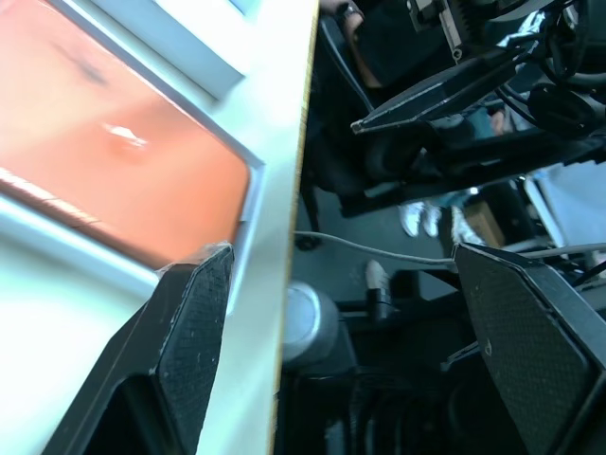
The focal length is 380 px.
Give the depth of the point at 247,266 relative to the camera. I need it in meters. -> approx. 0.19 m
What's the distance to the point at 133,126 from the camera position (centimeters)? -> approx. 16 cm
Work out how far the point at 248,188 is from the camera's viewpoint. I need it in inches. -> approx. 8 in
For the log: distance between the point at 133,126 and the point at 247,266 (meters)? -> approx. 0.08 m
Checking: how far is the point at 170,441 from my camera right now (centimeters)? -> approx. 6 cm
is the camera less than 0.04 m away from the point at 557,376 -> no
